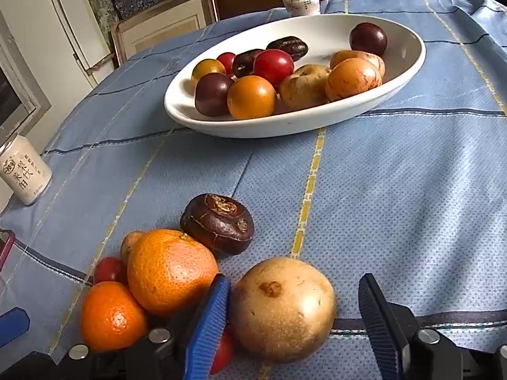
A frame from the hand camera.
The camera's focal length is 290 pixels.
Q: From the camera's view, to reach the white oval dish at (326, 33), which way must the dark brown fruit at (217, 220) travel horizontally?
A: Right
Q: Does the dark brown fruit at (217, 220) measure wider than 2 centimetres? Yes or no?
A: Yes
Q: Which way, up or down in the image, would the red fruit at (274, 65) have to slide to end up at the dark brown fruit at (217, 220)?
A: Down
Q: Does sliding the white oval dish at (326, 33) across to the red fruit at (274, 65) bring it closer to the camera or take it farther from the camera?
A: Closer
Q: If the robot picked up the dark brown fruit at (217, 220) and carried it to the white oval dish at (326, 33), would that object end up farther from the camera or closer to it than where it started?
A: Farther
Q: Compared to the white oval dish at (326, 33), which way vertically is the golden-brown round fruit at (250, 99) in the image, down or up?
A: Down
